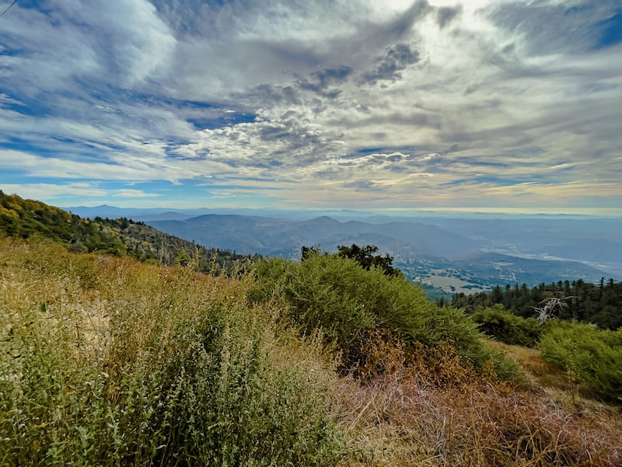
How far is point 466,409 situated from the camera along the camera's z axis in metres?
3.75

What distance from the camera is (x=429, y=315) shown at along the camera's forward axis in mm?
8109

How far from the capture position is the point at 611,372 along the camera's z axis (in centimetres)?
841

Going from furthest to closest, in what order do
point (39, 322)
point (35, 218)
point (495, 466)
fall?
point (35, 218), point (495, 466), point (39, 322)

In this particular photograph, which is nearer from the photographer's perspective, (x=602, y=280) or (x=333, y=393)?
(x=333, y=393)

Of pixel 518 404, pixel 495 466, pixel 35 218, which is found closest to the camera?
pixel 495 466

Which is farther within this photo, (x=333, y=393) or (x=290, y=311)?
(x=290, y=311)

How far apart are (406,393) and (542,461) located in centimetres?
165

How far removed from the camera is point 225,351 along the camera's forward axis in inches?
84.6

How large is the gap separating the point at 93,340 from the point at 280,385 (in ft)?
4.90

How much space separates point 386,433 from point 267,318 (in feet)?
7.62

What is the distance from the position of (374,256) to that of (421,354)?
7.02 meters

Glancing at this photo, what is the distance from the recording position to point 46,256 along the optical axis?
6168mm

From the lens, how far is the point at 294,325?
5.87 m

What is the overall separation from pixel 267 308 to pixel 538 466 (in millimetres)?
3935

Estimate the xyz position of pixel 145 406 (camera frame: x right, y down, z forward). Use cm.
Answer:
(-86, 90, 145)

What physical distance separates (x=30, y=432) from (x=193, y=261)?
7.34 feet

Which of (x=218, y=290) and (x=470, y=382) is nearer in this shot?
(x=218, y=290)

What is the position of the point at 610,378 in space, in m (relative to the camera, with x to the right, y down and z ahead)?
(9.18, 4.46, 8.58)

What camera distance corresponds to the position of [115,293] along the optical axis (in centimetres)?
257

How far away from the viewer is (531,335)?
21.6m

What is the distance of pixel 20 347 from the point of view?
1.57 metres

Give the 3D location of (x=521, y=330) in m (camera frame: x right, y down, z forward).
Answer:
(16.06, 7.42, 21.38)
